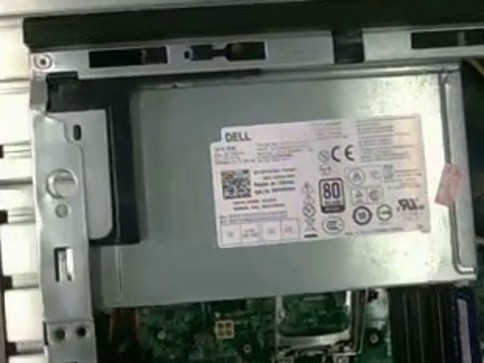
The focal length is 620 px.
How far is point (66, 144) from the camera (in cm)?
20.6
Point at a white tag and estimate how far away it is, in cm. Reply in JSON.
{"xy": [312, 181], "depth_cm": 22.1}
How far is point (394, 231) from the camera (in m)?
0.221
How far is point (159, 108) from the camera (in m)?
0.220
